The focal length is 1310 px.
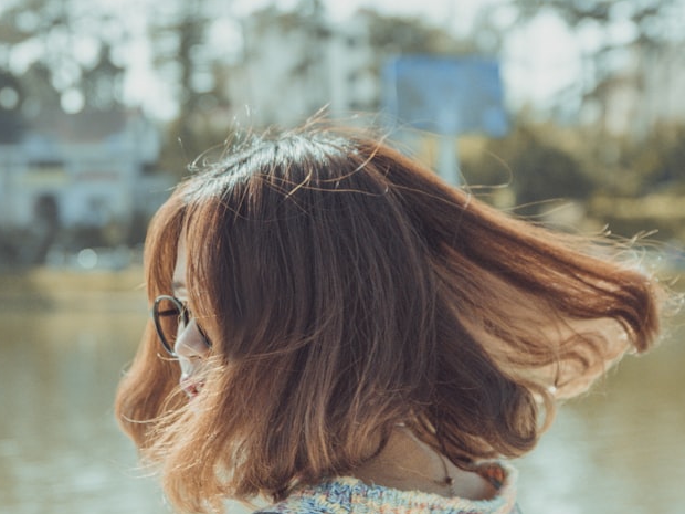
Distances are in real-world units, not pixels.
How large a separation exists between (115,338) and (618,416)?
11.6m

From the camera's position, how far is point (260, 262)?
1.05 meters

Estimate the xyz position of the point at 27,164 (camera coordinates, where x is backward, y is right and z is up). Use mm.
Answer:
(-48210, -11685, 3443)

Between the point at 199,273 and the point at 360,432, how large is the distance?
0.62 feet

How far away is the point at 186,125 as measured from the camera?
139 ft

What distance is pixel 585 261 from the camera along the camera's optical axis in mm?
1310

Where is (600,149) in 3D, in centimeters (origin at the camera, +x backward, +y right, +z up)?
(-4200, 818, 339)

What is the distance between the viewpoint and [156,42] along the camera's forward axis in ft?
139

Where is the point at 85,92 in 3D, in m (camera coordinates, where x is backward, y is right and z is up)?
(-53.08, -10.44, 6.70)

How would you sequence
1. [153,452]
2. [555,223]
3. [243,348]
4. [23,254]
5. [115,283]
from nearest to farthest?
[243,348] → [153,452] → [555,223] → [115,283] → [23,254]

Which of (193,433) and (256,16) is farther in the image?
(256,16)

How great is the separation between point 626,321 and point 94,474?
9089mm

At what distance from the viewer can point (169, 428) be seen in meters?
1.18

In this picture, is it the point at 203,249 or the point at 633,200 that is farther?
the point at 633,200

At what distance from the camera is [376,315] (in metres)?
1.04

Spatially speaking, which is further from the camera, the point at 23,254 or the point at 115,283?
the point at 23,254

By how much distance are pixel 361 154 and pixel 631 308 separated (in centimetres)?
37

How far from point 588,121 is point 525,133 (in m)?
4.63

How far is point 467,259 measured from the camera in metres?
1.18

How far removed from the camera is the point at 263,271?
105 cm

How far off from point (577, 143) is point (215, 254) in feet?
135

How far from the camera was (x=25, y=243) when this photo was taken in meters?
39.1

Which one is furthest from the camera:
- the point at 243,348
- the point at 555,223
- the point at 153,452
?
the point at 555,223
